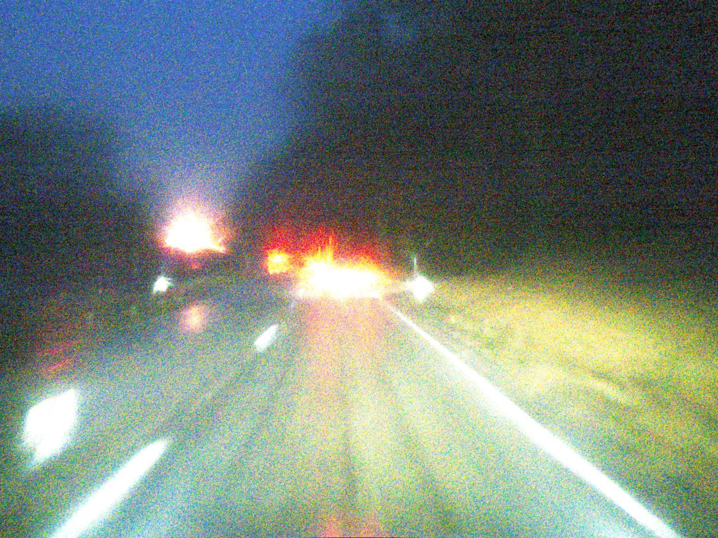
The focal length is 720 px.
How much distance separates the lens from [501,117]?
24832mm

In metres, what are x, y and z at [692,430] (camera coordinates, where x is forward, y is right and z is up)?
(5.94, 2.72, -1.26)

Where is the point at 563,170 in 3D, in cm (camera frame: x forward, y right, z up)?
(2237, 630, 290)

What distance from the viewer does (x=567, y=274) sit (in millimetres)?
17082

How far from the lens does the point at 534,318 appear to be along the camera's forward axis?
576 inches

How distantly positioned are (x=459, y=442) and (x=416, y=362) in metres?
4.88

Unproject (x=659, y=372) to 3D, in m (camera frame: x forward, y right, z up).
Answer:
(8.68, 3.59, -1.18)

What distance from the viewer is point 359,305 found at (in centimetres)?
2666

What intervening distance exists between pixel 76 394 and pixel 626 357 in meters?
6.90

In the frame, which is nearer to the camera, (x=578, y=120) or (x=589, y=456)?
(x=589, y=456)

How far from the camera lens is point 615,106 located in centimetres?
1916

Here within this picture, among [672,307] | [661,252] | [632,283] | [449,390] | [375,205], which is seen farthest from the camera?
[375,205]

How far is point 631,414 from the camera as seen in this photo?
22.5 feet

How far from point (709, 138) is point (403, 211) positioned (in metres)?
39.7

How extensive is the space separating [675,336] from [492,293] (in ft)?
39.3

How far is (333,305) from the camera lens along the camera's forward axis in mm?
26736

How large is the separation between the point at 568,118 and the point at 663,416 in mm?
16859

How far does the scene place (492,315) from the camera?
1760cm

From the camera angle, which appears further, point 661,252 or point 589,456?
point 661,252

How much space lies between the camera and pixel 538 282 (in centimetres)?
1841

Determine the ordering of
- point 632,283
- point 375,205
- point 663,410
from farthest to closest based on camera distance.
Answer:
point 375,205, point 632,283, point 663,410

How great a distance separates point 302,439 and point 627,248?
12003 millimetres

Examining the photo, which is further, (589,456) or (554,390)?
(554,390)
